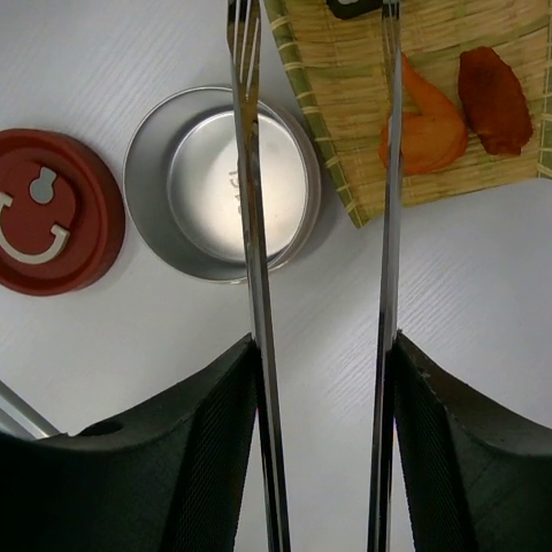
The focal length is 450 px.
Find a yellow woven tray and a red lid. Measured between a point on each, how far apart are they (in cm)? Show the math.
Yellow woven tray: pixel (332, 56), depth ≈ 26.9 cm
Red lid: pixel (44, 200), depth ≈ 30.5 cm
Difference across the image ≈ 21.3 cm
Depth difference = 30.5 - 26.9 = 3.6 cm
Total distance = √(difference across the image² + depth difference²) = √(21.3² + 3.6²) = 21.6 cm
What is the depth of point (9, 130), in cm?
29.8
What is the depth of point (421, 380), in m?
0.101
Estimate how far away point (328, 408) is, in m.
0.332
